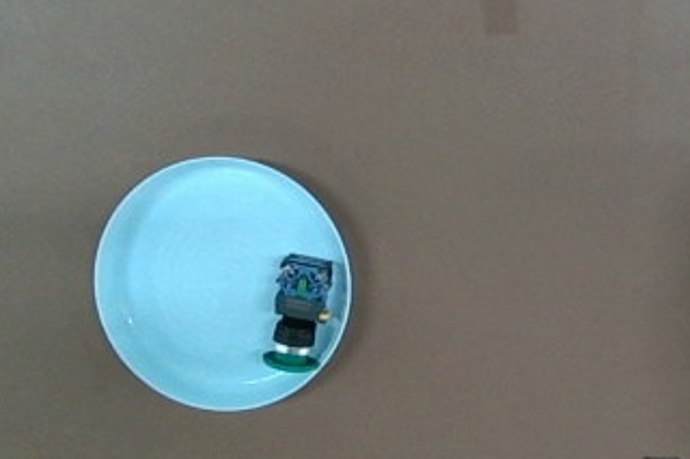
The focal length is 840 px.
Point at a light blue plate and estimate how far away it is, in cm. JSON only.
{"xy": [197, 242], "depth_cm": 60.8}
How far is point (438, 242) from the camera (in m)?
0.60
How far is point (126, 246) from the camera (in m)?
0.60
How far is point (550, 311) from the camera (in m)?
0.61
